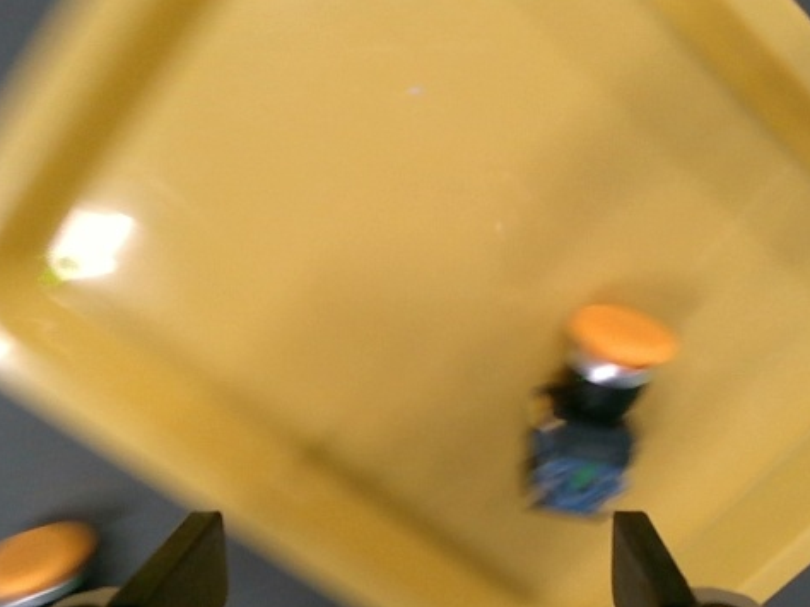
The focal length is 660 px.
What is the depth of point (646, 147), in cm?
24.0
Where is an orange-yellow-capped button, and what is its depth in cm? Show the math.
Position in the image: (617, 334)
Edge pixels: (571, 319), (673, 353)
Apparent span = √((673 − 571)² + (353 − 319)²) = 108 px
True span ≈ 4.0 cm
Distance from the camera = focal length × true span ÷ apparent span = 660 × 4.0 ÷ 108 = 24.4 cm
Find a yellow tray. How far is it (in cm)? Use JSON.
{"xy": [275, 226], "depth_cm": 24.5}
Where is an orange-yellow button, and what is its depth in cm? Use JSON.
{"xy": [40, 559], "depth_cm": 26.8}
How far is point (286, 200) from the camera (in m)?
0.24
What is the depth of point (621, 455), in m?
0.24
